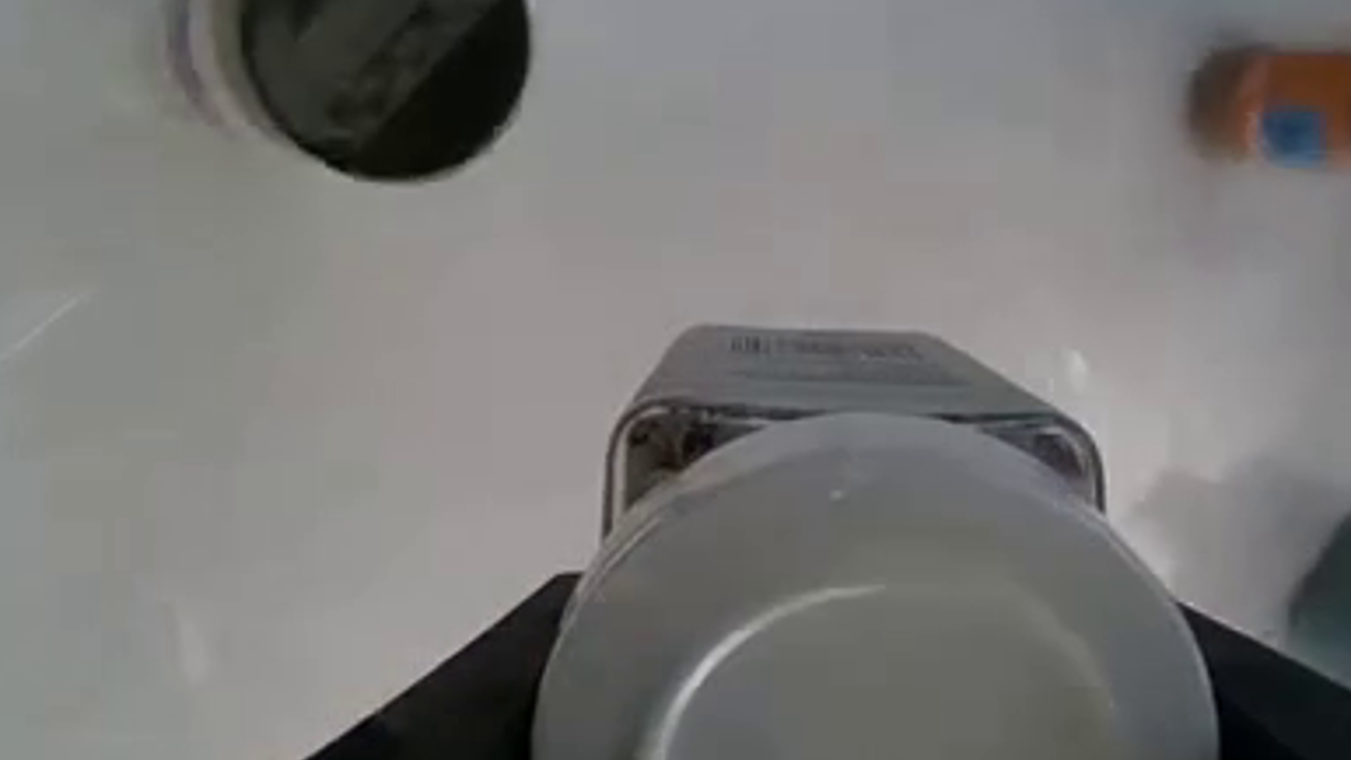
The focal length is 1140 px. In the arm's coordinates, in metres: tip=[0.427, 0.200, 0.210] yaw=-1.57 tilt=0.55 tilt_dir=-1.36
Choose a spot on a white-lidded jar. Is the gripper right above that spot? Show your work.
White-lidded jar: at (876, 716)
Spot straight below the gripper: (353, 315)
Offset right in the picture ≈ -0.021 m (as if seen from straight overhead; perspective puts the point's pixel right of the landing spot)
Offset up in the picture ≈ 0.010 m (as if seen from straight overhead; perspective puts the point's pixel below the landing spot)
Picture right, in the arm's axes = (cos(yaw), sin(yaw)) = (cos(-1.57), sin(-1.57)) = (0.001, -1.000)
Picture up, in the arm's axes = (-sin(yaw), cos(yaw)) = (1.000, 0.001)
Move = offset right · picture right + offset up · picture up = -0.021 · (0.001, -1.000) + 0.010 · (1.000, 0.001) = (0.010, 0.021) m
Goal = tip + move = (0.427, 0.200) + (0.010, 0.021) = (0.437, 0.221) m
Distance to move = √(0.010² + 0.021²) = 0.023 m
Lined up (within 0.02 m)? 0.023 ≥ 0.02, so no
